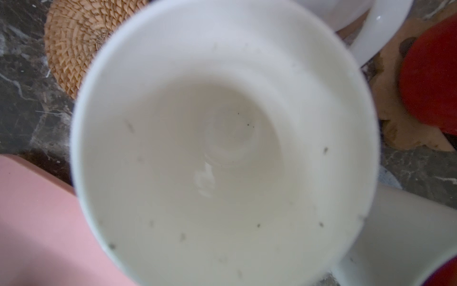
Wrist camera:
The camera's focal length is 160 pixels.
Please give the horizontal and the vertical move that line up the jaws with the tan rattan coaster at x=81, y=23. In cm, please. A rough figure will do.
You'd go 13 cm to the left and 11 cm up.
Per the end effector's camera, does it need to go up or down to point at the brown paw-shaped coaster at x=407, y=134?
Looks like up.
What move in the plane normal to the approach direction makes the tool tip face the pink tray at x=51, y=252 head-on? In cm, please. A rough figure will do.
Slide 18 cm to the left and 8 cm down.
How far ahead of your fingertips is the brown paw-shaped coaster at x=407, y=134, counting only the way the gripper faces? In cm, please. A rough figure will do.
Around 7 cm forward.
